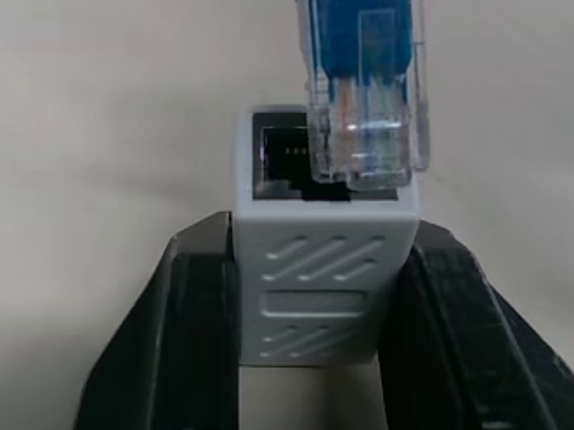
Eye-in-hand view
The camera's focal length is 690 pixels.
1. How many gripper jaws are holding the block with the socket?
Two gripper jaws are holding it.
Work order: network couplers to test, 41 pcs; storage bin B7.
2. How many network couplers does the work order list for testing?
41 pcs
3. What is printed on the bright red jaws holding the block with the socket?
The jaws are black, not bright red, and no printing can be seen on them.
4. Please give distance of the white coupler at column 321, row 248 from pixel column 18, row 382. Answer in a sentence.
It's about 4.8 cm.
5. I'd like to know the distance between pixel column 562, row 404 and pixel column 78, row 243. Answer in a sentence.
I get 7.6 cm.
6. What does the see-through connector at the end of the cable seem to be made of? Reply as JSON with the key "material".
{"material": "clear plastic"}
